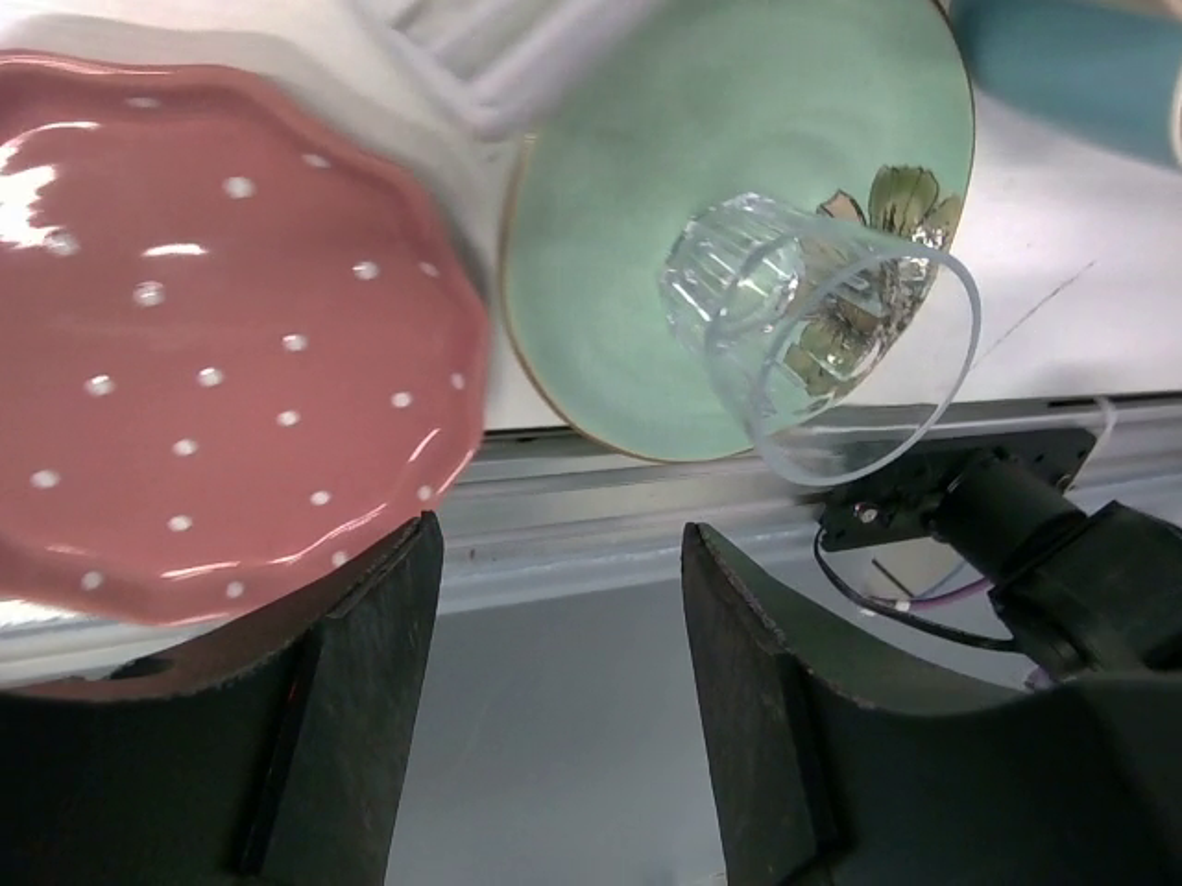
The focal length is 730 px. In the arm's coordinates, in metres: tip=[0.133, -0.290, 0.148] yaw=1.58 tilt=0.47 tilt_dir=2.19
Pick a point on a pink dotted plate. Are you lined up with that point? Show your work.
Pink dotted plate: pixel (244, 323)
Where the gripper would land: (430, 293)
Gap right in the image ~ -0.061 m
Gap up in the image ~ -0.003 m
Image right, in the arm's axes = (cos(yaw), sin(yaw)) = (cos(1.58), sin(1.58)) = (-0.009, 1.000)
Image up, in the arm's axes = (-sin(yaw), cos(yaw)) = (-1.000, -0.009)
Move = gap right * image right + gap up * image up = -0.061 * (-0.009, 1.000) + (-0.003) * (-1.000, -0.009) = (0.004, -0.061) m
Goal = tip + move = (0.133, -0.290) + (0.004, -0.061) = (0.137, -0.351) m
Length of the move = sqrt(0.004**2 + (-0.061)**2) = 0.061 m
Lined up (within 0.02 m)? 0.061 >= 0.02, so no
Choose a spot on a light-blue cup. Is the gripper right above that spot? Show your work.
Light-blue cup: pixel (1094, 69)
Where the gripper would land: (430, 293)
Gap right in the image ~ 0.198 m
Gap up in the image ~ 0.069 m
Image right, in the arm's axes = (cos(yaw), sin(yaw)) = (cos(1.58), sin(1.58)) = (-0.009, 1.000)
Image up, in the arm's axes = (-sin(yaw), cos(yaw)) = (-1.000, -0.009)
Move = gap right * image right + gap up * image up = 0.198 * (-0.009, 1.000) + 0.069 * (-1.000, -0.009) = (-0.071, 0.197) m
Goal = tip + move = (0.133, -0.290) + (-0.071, 0.197) = (0.062, -0.093) m
Length of the move = sqrt((-0.071)**2 + 0.197**2) = 0.209 m
Lined up (within 0.02 m)? 0.209 >= 0.02, so no
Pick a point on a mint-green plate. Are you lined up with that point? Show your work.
Mint-green plate: pixel (785, 100)
Where the gripper would land: (430, 293)
Gap right in the image ~ 0.135 m
Gap up in the image ~ 0.053 m
Image right, in the arm's axes = (cos(yaw), sin(yaw)) = (cos(1.58), sin(1.58)) = (-0.009, 1.000)
Image up, in the arm's axes = (-sin(yaw), cos(yaw)) = (-1.000, -0.009)
Move = gap right * image right + gap up * image up = 0.135 * (-0.009, 1.000) + 0.053 * (-1.000, -0.009) = (-0.054, 0.135) m
Goal = tip + move = (0.133, -0.290) + (-0.054, 0.135) = (0.079, -0.155) m
Length of the move = sqrt((-0.054)**2 + 0.135**2) = 0.145 m
Lined up (within 0.02 m)? 0.145 >= 0.02, so no
